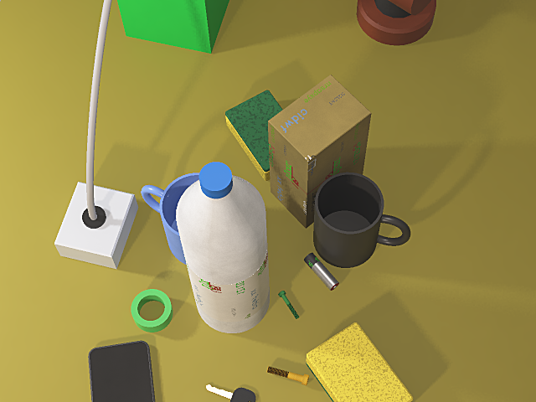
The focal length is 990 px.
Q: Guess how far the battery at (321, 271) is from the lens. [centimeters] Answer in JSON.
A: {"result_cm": 117.5}
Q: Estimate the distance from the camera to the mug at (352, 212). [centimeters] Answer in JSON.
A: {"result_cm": 122.0}
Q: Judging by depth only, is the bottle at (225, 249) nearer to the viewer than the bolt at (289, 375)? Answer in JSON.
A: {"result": true}
